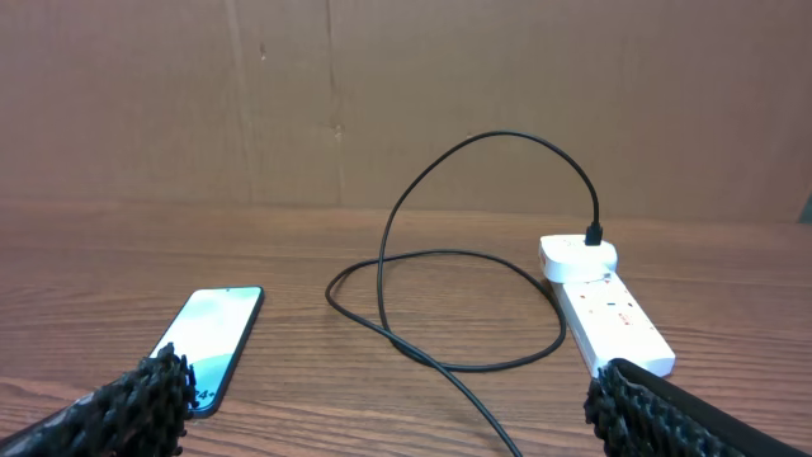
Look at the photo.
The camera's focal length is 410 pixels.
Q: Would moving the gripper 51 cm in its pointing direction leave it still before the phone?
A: No.
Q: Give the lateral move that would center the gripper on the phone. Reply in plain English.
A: Close to 17.9 cm to the left.
